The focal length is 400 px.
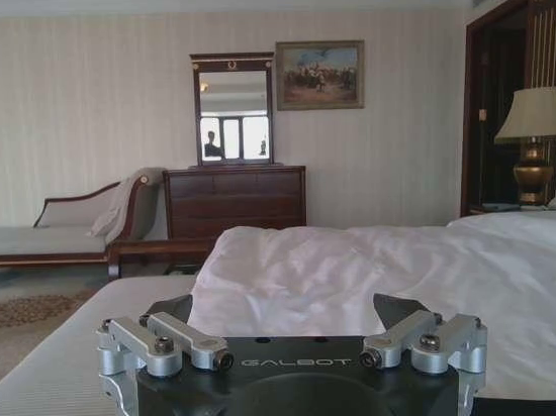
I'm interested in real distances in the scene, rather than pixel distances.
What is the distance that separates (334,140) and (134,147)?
182.5cm

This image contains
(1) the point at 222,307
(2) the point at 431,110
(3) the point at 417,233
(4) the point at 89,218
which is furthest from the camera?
(2) the point at 431,110

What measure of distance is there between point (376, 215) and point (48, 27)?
3402 mm

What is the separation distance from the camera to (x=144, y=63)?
11.465 ft

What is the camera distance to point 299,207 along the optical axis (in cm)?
328.8

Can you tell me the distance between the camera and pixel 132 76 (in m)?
3.499

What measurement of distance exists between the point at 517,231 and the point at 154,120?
2996 mm

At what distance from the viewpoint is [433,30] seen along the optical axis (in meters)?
3.678

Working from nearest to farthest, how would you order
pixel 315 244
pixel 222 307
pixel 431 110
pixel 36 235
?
pixel 222 307
pixel 315 244
pixel 36 235
pixel 431 110

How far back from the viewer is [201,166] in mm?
3504

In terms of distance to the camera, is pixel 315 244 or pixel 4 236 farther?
pixel 4 236

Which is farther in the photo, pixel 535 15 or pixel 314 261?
pixel 535 15

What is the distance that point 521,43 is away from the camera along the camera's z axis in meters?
3.456

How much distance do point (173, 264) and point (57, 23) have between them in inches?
91.66

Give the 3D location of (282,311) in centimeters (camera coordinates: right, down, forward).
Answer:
(0.9, 21.4, 82.0)

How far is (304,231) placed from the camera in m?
1.622

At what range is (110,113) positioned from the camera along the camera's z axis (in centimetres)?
351.8

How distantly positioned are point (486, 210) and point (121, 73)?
10.183ft

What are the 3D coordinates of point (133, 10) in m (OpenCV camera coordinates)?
(-1.257, -1.727, 3.428)

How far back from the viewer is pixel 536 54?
279.7 centimetres

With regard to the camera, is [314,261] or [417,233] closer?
[314,261]

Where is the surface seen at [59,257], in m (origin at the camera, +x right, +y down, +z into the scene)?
(-1.639, 0.375, 2.909)

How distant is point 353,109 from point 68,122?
101.74 inches
